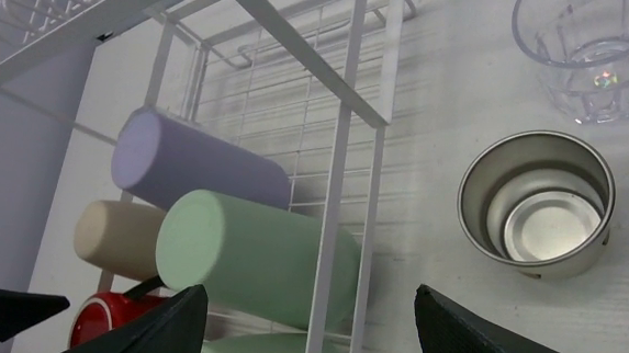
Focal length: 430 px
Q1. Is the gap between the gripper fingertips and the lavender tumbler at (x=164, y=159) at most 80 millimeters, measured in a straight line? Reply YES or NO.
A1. NO

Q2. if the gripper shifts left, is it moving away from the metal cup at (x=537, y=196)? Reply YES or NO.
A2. YES

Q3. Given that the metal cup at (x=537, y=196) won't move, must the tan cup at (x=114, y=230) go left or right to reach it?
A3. right

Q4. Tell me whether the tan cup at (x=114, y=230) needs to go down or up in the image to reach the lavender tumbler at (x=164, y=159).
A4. up

